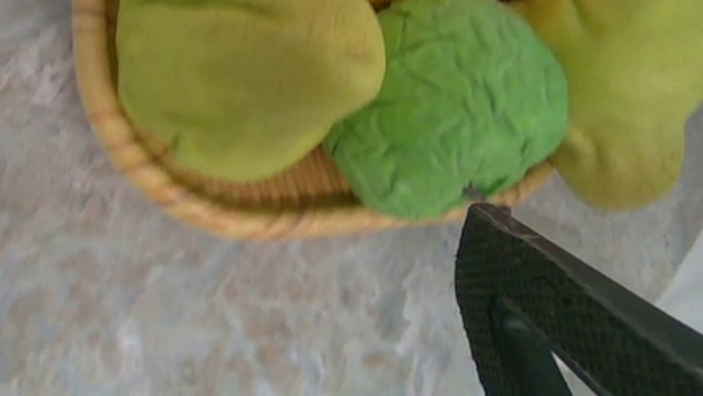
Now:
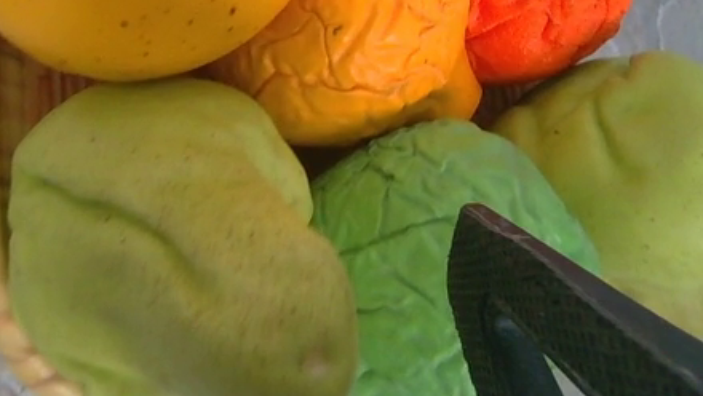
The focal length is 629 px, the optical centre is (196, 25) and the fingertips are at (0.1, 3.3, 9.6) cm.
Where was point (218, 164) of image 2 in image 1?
out of view
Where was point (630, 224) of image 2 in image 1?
[594, 68]
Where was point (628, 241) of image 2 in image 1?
[593, 82]
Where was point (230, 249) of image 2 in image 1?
out of view
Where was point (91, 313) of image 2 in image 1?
[190, 72]
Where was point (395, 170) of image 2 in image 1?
[411, 8]
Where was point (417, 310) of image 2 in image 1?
[426, 96]
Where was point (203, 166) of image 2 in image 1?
out of view
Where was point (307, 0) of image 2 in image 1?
out of view
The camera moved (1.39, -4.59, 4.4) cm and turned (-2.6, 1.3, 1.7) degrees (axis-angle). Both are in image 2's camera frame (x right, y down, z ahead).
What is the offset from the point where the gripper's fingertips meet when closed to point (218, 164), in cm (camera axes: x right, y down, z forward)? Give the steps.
Same point in image 1: out of view, so can't triangulate
Estimated depth ≈ 10.7 cm
Right of the camera = (x - centre x) × depth / focal length = (218 - 196) × 10.7 / 629 = 0.4 cm
Down from the camera = (y - centre y) × depth / focal length = (164 - 25) × 10.7 / 629 = 2.4 cm
Offset = (right, down, depth) - fingertips = (0.4, 2.4, 10.7) - (0.1, 3.3, 9.6) = (0.3, -0.9, 1.1) cm
Between the fingers? maybe
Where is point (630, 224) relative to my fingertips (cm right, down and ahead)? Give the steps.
Same point in image 1: (594, 68)
Lens distortion: small
Corrected for the turn = (594, 68) rotated by (2.6, -1.3, -1.7) degrees = (574, 28)
Shift in y = 28 - 224 = -196 px
Pixels from centre = 28 - 25 = 3 px
Depth = (focal length × move down - pixels from centre × move ahead) / shift = (629 × (-4.59) - 3 × 4.4) / (-196) = (-2887.11 - 13.2) / (-196) = -2900.31 / (-196) = 14.8 cm
Right of the camera ≈ 10.4 cm
Down from the camera ≈ 4.8 cm
Offset = (right, down, depth) - fingertips = (10.4, 4.8, 14.8) - (0.1, 3.3, 9.6) = (10.3, 1.5, 5.2) cm
Between the fingers? no
